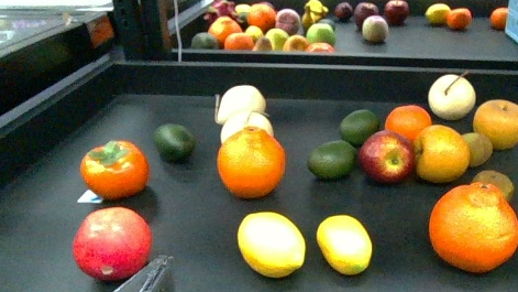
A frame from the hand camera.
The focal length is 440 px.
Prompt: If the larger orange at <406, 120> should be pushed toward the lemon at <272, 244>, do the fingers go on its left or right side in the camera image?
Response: Right.

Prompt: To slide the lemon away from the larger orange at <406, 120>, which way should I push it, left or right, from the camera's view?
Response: Left.

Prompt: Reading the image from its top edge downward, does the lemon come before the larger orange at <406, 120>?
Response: No.

